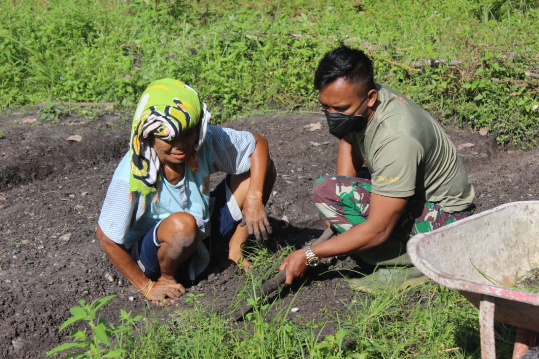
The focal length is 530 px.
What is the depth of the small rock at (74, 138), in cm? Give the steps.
Edges: (66, 138), (82, 139)
Physical size ≈ 14.7 cm
Apparent size = √((82 - 66)² + (139 - 138)²) = 16 px
Depth = focal length × physical size / apparent size = 530 × 14.7 / 16 = 486.9 cm
